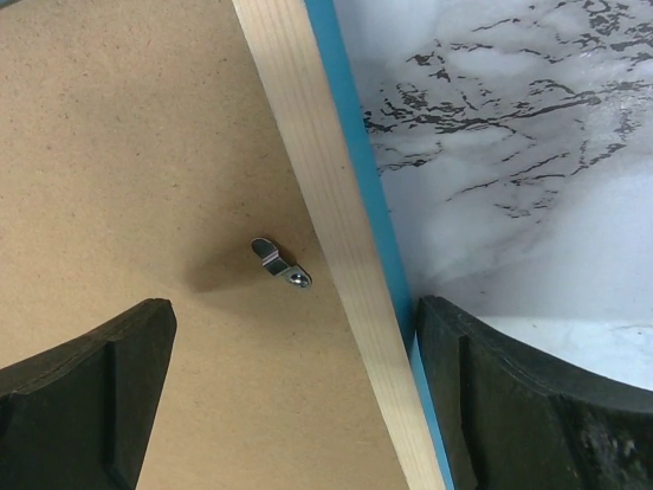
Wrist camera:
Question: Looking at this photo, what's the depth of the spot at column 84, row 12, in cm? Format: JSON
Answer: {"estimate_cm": 11.8}

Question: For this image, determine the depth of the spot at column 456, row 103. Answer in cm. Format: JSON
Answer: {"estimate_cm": 11.4}

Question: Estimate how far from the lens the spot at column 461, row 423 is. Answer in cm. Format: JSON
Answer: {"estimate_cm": 10.9}

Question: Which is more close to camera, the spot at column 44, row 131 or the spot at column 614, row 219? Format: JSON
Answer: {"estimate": "spot at column 614, row 219"}

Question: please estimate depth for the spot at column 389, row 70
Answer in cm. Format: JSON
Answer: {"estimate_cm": 11.3}

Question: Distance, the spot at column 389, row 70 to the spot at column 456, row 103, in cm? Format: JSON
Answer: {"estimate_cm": 1.8}

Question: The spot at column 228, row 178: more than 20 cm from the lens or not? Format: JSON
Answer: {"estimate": false}

